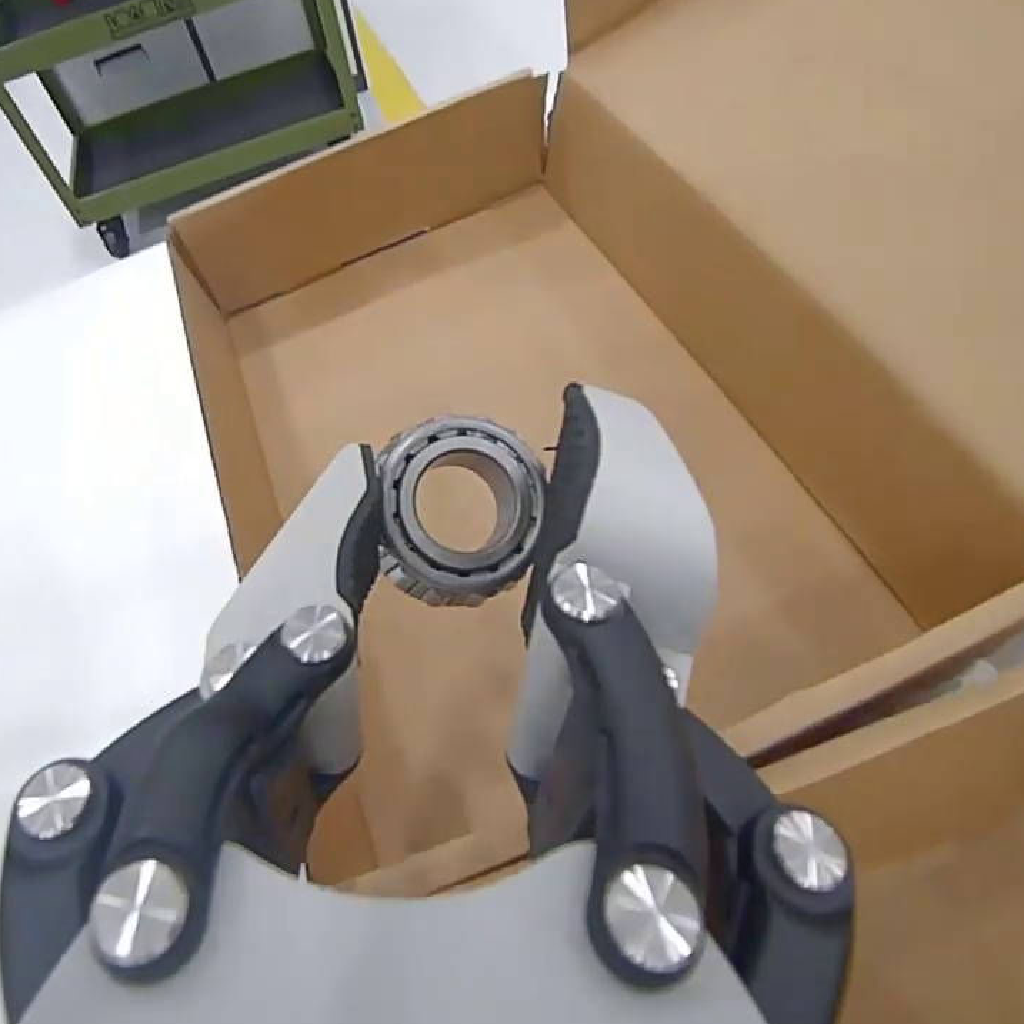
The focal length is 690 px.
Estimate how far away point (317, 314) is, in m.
0.371
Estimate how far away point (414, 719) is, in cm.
24.5
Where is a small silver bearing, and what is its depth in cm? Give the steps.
Pixel: (433, 570)
Endpoints: (462, 417), (462, 604)
Size in the image = 604 - 417 = 187 px
Actual size ≈ 3.4 cm
Distance = focal length · actual size / size in the image = 690 · 3.4 / 187 = 12.5 cm
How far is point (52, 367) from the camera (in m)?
0.407
